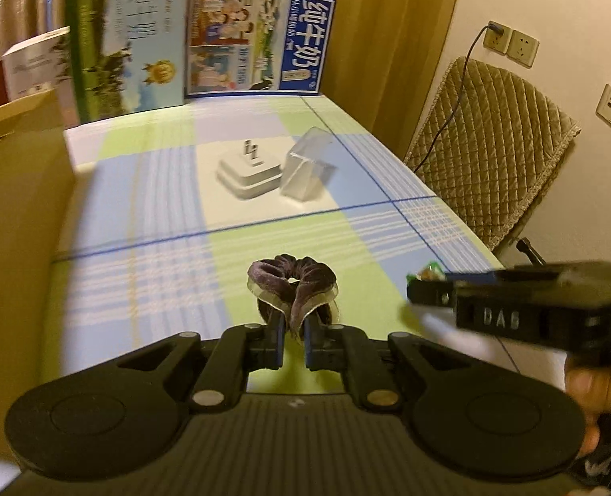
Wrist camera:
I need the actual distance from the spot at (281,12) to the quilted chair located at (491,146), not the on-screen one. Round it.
0.60m

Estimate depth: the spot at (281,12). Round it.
0.43m

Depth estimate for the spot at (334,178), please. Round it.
0.37m

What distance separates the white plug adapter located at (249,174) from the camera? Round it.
0.31m

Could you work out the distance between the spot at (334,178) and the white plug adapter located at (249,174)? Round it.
0.12m

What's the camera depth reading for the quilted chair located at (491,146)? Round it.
0.64m

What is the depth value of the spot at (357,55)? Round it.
0.65m

